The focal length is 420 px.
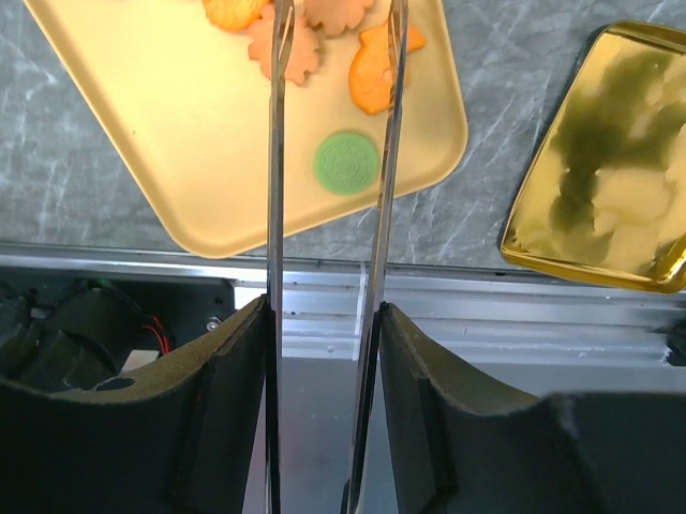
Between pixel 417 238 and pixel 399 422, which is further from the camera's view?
pixel 417 238

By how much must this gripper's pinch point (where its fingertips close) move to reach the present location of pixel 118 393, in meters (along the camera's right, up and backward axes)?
(-0.030, -0.004, 0.082)

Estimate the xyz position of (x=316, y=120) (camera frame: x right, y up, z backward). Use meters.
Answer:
(-0.017, 0.093, -0.279)

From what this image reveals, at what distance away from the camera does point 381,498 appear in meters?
0.475

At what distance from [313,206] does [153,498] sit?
0.256 m

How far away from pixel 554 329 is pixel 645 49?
23.1cm

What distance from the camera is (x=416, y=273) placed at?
34.6 centimetres

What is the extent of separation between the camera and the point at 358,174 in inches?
11.54

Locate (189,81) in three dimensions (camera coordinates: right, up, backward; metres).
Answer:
(-0.096, 0.112, -0.263)

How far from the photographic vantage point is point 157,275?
13.00 inches

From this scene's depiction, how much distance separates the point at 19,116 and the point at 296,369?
281mm

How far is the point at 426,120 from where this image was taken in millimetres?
284

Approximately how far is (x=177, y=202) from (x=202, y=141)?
49mm

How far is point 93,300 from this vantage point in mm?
305

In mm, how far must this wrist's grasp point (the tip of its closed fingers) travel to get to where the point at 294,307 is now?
207

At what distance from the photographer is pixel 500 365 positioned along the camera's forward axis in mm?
398

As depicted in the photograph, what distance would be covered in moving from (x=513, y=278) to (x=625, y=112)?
0.146 metres

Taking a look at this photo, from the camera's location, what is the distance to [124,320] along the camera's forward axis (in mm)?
314

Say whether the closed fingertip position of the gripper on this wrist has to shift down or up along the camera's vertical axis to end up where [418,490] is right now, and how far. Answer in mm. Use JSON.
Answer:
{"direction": "down", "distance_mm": 24}

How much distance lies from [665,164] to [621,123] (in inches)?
2.12

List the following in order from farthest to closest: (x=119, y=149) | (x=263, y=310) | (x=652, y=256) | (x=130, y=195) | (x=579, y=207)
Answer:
(x=652, y=256) → (x=579, y=207) → (x=130, y=195) → (x=119, y=149) → (x=263, y=310)

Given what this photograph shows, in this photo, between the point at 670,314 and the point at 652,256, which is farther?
the point at 670,314

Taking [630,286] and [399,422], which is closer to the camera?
[399,422]

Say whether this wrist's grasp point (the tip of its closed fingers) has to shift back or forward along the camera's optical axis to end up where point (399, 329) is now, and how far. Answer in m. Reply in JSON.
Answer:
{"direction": "back", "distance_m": 0.036}

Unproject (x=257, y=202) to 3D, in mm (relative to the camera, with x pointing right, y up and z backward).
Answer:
(-61, 41, -305)

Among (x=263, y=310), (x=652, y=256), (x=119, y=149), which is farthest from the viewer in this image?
(x=652, y=256)

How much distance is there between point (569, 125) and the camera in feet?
0.962
